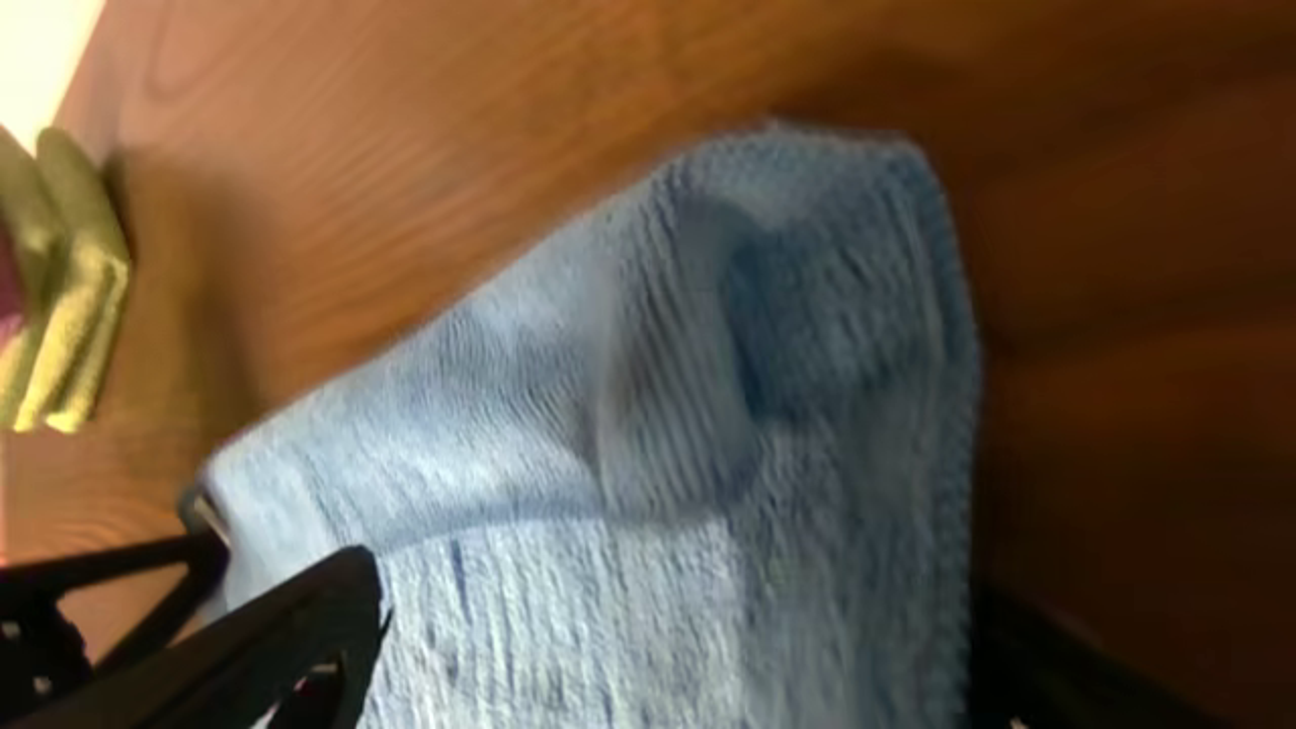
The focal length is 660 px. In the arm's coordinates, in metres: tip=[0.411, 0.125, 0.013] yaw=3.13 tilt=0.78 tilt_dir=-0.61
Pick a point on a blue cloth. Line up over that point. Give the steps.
Blue cloth: at (640, 468)
Going straight down, the gripper lands at: (692, 579)
Offset right in the image ≈ 0.003 m
Offset up in the image ≈ 0.020 m
Image right, in the arm's axes = (cos(yaw), sin(yaw)) = (cos(3.13), sin(3.13)) = (-1.000, 0.012)
Image up, in the arm's axes = (-sin(yaw), cos(yaw)) = (-0.012, -1.000)
Move = offset right · image right + offset up · image up = 0.003 · (-1.000, 0.012) + 0.020 · (-0.012, -1.000) = (-0.003, -0.020) m
Target = tip + move = (0.411, 0.125) + (-0.003, -0.020) = (0.408, 0.105) m
Length of the move = √((-0.003)² + (-0.020)²) = 0.02022 m
Lined up to begin with (within 0.02 m)? 0.02022 ≥ 0.02, so no
